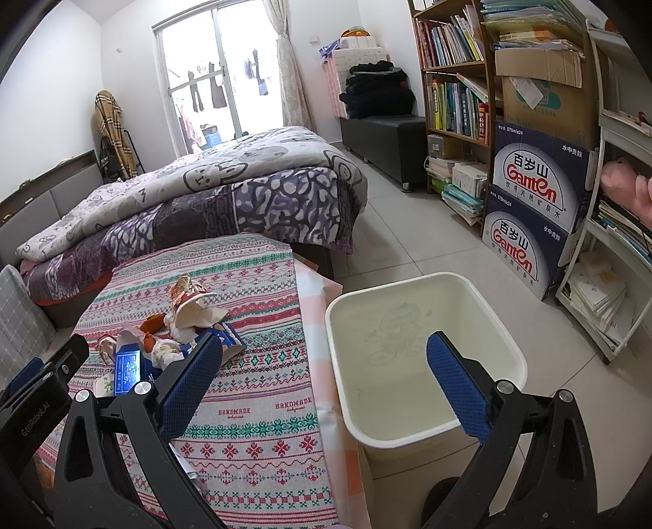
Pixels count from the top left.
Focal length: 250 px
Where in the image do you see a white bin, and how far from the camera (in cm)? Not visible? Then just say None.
(x=505, y=350), 24 centimetres

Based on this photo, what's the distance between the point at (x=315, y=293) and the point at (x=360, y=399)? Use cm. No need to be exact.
Roughly 22 centimetres

